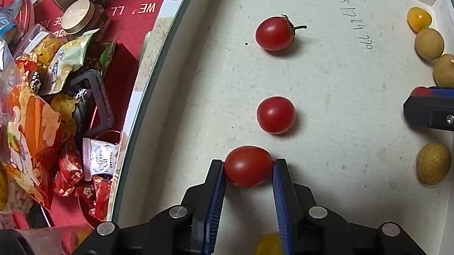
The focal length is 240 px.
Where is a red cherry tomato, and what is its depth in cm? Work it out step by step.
Pixel: (247, 166)
Edges: (224, 166), (272, 166)
Apparent span = 272 - 224 = 48 px
True span ≈ 2.4 cm
Depth = focal length × true span / apparent span = 240 × 2.4 / 48 = 12.0 cm
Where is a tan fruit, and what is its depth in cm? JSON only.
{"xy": [429, 42], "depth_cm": 13.5}
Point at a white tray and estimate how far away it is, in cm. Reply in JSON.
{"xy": [351, 147], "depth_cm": 13.2}
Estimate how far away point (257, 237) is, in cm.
11.8
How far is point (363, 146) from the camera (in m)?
0.132
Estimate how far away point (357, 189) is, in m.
0.124
